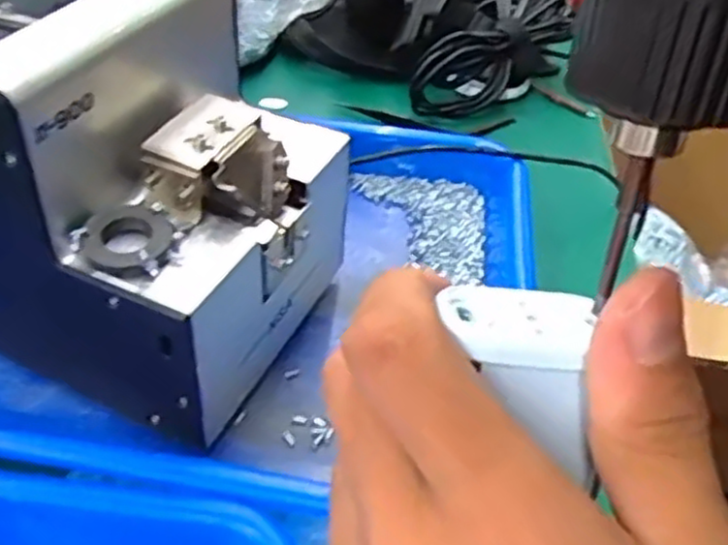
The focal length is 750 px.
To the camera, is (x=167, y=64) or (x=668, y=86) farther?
(x=167, y=64)

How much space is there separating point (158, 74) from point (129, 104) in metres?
0.018

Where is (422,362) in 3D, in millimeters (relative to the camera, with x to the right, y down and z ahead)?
(10, 16, 140)

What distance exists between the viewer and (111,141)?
258 mm

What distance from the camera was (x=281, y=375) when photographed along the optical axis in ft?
1.048

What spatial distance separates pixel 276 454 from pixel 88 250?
0.352ft

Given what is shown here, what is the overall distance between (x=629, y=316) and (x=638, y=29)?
48 mm

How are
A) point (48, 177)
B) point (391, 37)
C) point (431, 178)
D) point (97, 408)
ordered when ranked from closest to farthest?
point (48, 177), point (97, 408), point (431, 178), point (391, 37)

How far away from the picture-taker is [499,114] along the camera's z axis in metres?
0.508

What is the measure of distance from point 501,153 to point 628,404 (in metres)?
0.292

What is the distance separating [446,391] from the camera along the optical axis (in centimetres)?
13.9

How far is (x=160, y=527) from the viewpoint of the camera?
247 millimetres

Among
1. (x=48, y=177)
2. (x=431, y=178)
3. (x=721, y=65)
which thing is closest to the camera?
(x=721, y=65)

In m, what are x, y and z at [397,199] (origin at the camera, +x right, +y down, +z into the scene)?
(0.018, -0.040, 0.421)

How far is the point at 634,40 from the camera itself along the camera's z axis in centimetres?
13.0

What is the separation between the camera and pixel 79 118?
0.764 ft

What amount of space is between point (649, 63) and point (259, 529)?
0.595 feet

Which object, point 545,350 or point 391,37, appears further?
point 391,37

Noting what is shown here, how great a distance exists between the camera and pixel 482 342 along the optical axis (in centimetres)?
15.1

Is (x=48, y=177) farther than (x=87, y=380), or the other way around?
(x=87, y=380)

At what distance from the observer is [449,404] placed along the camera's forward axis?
13.8cm

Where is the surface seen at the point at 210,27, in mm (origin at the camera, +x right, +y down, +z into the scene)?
(-59, -95, 287)

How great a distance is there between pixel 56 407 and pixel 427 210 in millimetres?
216
